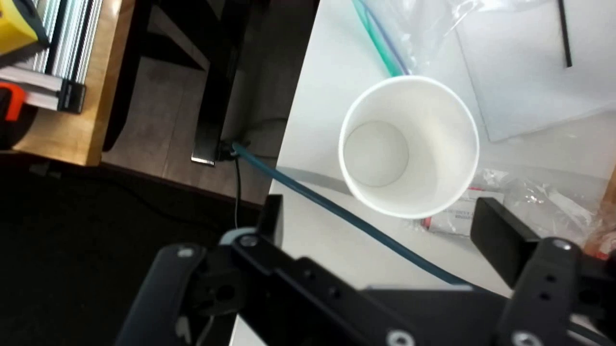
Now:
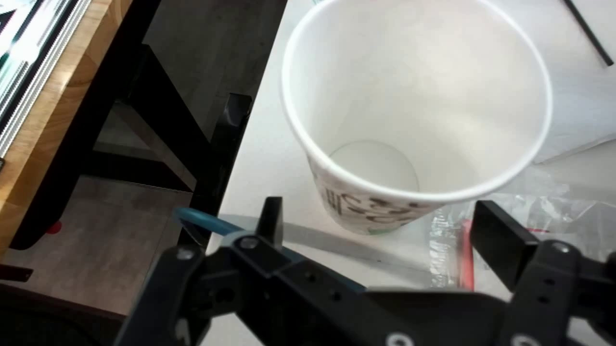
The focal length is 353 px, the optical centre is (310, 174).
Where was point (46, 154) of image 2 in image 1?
[113, 78]
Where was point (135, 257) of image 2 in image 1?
[158, 127]
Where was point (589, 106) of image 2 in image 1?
[541, 101]
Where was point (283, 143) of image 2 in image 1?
[318, 117]
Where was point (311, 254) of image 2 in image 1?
[333, 195]
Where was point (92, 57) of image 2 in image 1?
out of view
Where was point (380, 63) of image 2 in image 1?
[392, 101]
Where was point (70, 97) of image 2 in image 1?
[122, 22]
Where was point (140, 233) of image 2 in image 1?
[159, 105]
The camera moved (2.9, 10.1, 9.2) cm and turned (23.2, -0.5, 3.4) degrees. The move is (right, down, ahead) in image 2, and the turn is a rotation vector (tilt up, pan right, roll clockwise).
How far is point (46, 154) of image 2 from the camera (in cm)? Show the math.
In image 1: (113, 78)
Lens distortion: small
Corrected for the turn = (113, 78) rotated by (-23.2, 0.5, -3.4) degrees = (120, 235)
Shift in y = 235 - 154 = 81 px
Pixels from centre = 235 - 174 = 61 px
Depth = (focal length * move down - pixels from centre * move ahead) / shift = (353 * 10.1 - 61 * 9.2) / 81 = (3565.3 - 561.2) / 81 = 3004.1 / 81 = 37.1 cm
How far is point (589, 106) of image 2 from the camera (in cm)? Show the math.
In image 1: (541, 101)
Lens distortion: small
Corrected for the turn = (541, 101) rotated by (-23.2, 0.5, -3.4) degrees = (543, 232)
Shift in y = 232 - 106 = 126 px
Pixels from centre = 232 - 174 = 58 px
Depth = (focal length * move down - pixels from centre * move ahead) / shift = (353 * 10.1 - 58 * 9.2) / 126 = (3565.3 - 533.6) / 126 = 3031.7 / 126 = 24.1 cm
